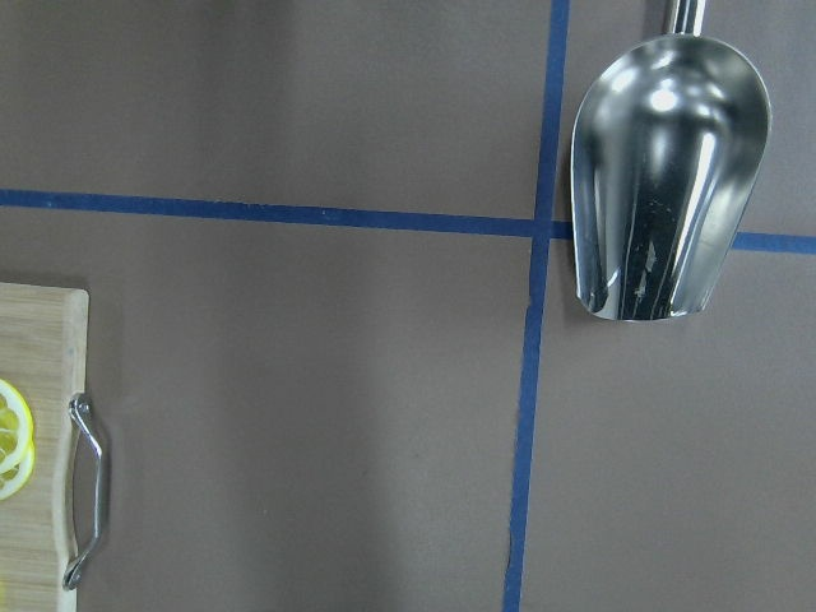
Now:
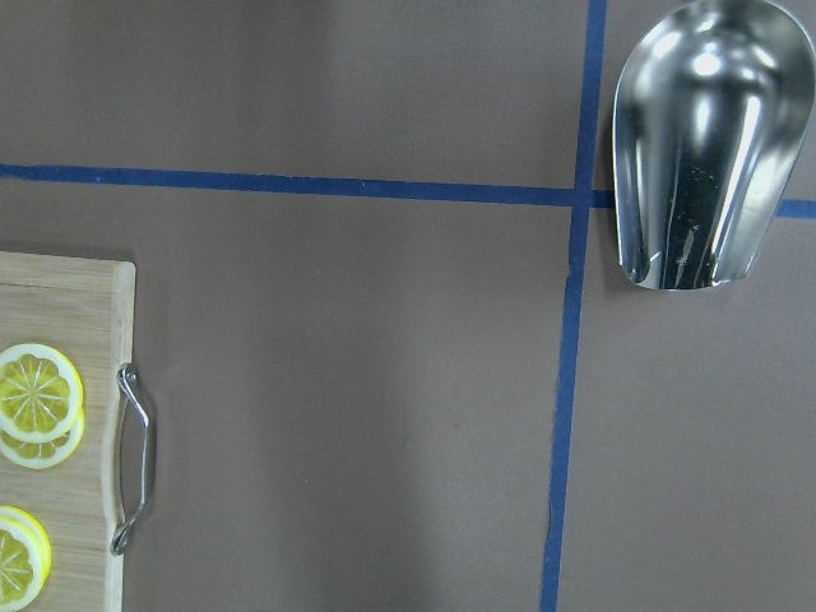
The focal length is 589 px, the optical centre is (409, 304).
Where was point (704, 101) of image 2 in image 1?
[661, 135]
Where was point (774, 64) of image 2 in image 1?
[728, 101]
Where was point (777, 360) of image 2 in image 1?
[732, 389]
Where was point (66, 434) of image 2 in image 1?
[16, 467]
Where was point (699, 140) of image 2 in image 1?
[656, 174]
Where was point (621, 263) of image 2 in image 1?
[579, 294]
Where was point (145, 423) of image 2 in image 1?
[99, 455]
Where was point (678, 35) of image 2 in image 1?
[636, 71]
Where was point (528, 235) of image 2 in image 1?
[489, 265]
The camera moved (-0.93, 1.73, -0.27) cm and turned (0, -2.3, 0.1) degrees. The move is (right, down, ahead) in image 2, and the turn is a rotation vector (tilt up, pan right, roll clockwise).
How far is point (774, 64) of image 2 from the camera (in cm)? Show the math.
Same point in image 1: (728, 101)
Lens distortion: small
Without the rotation = (728, 101) rotated by (0, 2.3, -0.1) degrees = (759, 96)
Disparity in y = 96 - 64 = 32 px
Pixels from centre = 96 - 304 = -208 px
Depth = (focal length · move down - pixels from centre · move ahead) / disparity = (589 · 1.73 - (-208) · (-0.27)) / 32 = (1018.97 - 56.16) / 32 = 962.81 / 32 = 30.1 cm
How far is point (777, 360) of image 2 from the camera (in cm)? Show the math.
Same point in image 1: (732, 389)
Lens distortion: small
Without the rotation = (732, 389) rotated by (0, 2.3, -0.1) degrees = (764, 390)
Disparity in y = 390 - 360 = 30 px
Pixels from centre = 390 - 304 = 86 px
Depth = (focal length · move down - pixels from centre · move ahead) / disparity = (589 · 1.73 - 86 · (-0.27)) / 30 = (1018.97 - (-23.22)) / 30 = 1042.19 / 30 = 34.7 cm
